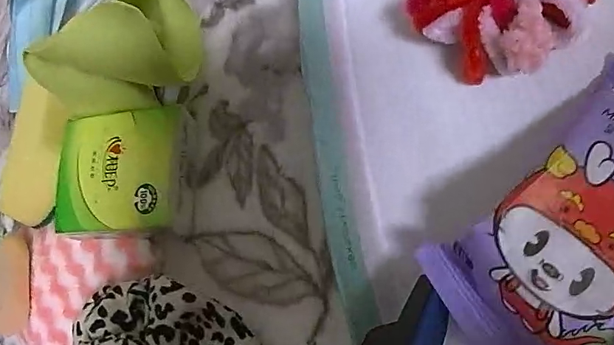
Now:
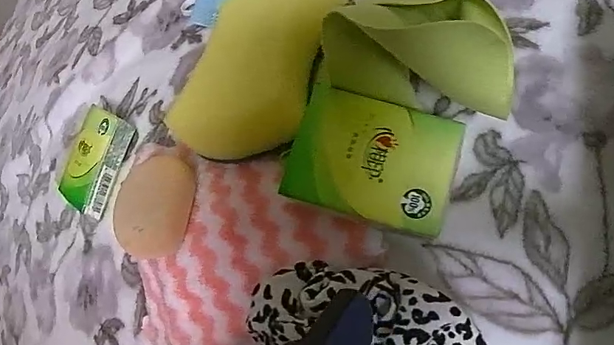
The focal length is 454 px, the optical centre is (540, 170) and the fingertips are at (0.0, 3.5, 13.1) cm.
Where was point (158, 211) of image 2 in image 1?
[8, 288]
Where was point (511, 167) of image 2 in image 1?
[240, 131]
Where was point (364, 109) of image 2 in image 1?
[99, 127]
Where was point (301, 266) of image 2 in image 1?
[96, 296]
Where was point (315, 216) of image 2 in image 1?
[101, 244]
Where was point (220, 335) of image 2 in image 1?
out of view
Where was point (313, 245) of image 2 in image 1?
[106, 272]
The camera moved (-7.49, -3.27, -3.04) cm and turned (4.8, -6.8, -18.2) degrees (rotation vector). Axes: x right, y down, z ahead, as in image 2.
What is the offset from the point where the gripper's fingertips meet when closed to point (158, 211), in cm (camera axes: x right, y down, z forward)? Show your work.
In image 1: (8, 288)
Lens distortion: too large to triangulate
Depth ≈ 14.0 cm
Right of the camera ≈ -16.1 cm
Down from the camera ≈ 1.7 cm
Offset = (right, down, depth) − fingertips = (-16.1, 1.7, 14.0) − (0.0, 3.5, 13.1) = (-16.1, -1.8, 0.9) cm
Would the fingertips close on that exact spot? no
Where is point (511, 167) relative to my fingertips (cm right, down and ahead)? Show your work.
In image 1: (240, 131)
Lens distortion: too large to triangulate
Depth ≈ 18.7 cm
Right of the camera = (x − centre x) × depth ÷ focal length = (511 − 540) × 18.7 ÷ 454 = -1.2 cm
Down from the camera = (y − centre y) × depth ÷ focal length = (167 − 170) × 18.7 ÷ 454 = -0.1 cm
Offset = (right, down, depth) − fingertips = (-1.2, -0.1, 18.7) − (0.0, 3.5, 13.1) = (-1.2, -3.6, 5.6) cm
Would the fingertips close on that exact spot? no
